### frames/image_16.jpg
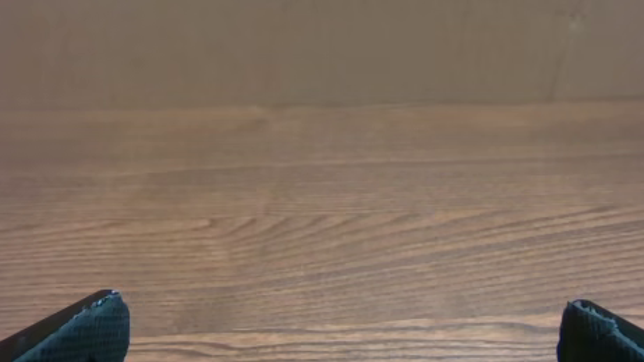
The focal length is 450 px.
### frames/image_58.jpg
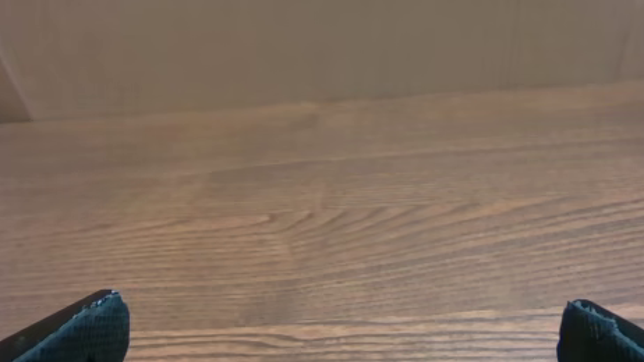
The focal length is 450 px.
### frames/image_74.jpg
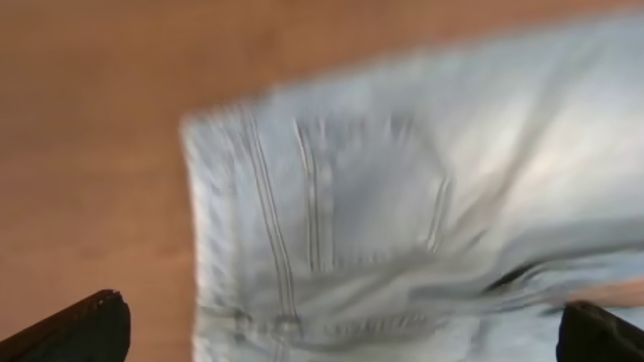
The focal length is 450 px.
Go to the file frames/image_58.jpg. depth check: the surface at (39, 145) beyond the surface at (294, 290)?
Yep.
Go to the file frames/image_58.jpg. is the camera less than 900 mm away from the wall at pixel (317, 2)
Yep.
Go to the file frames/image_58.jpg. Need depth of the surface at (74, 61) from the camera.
It's about 596 mm away.
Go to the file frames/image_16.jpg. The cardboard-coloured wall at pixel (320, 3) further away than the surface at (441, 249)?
Yep.
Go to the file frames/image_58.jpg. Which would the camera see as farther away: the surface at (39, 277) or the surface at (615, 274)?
The surface at (39, 277).
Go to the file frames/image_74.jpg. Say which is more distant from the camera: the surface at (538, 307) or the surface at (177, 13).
It's the surface at (177, 13).
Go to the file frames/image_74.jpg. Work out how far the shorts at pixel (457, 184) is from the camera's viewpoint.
Approximately 381 mm.
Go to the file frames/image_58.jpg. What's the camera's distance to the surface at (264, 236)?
It's about 387 mm away.
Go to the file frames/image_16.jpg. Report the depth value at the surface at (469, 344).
The depth is 289 mm.
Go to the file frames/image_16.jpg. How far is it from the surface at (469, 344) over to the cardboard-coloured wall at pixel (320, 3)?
About 414 mm apart.
